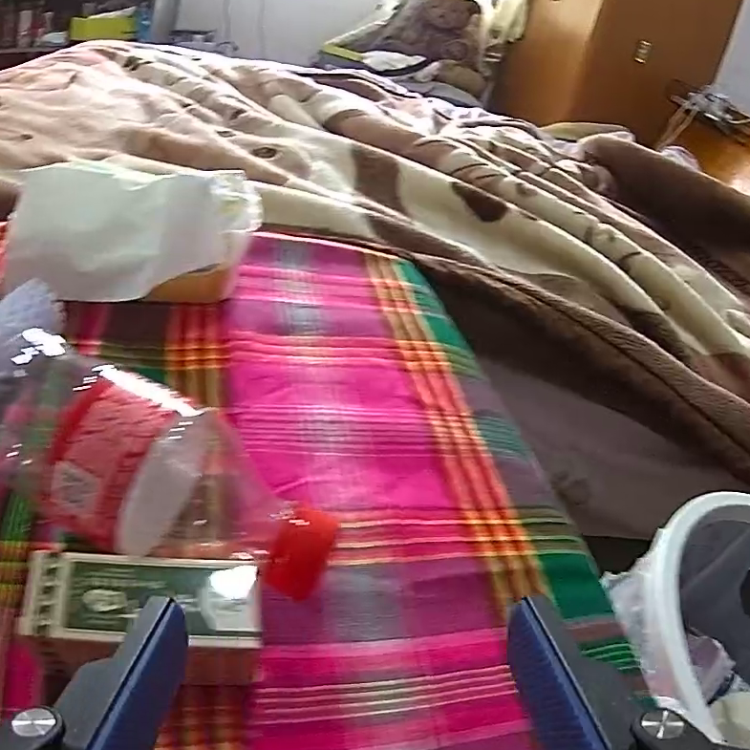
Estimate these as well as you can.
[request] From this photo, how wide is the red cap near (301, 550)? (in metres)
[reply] Approx. 0.019 m
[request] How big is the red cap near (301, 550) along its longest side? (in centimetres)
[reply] Approx. 2.9 cm
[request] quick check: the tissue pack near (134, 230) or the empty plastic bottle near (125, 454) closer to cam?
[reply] The empty plastic bottle
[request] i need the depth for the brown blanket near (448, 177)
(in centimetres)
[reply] Approx. 70.2 cm
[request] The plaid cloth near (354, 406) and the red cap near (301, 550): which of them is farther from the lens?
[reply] The plaid cloth
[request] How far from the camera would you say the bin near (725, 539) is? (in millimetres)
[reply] Approx. 327 mm
